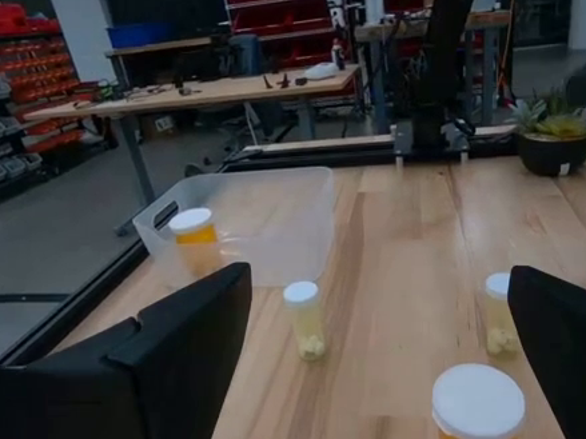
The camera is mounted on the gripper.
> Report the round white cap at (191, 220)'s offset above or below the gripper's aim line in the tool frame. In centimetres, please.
Down 10.5 centimetres
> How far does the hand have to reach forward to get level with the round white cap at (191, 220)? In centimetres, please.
~32.2 centimetres
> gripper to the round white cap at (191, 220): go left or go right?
Left
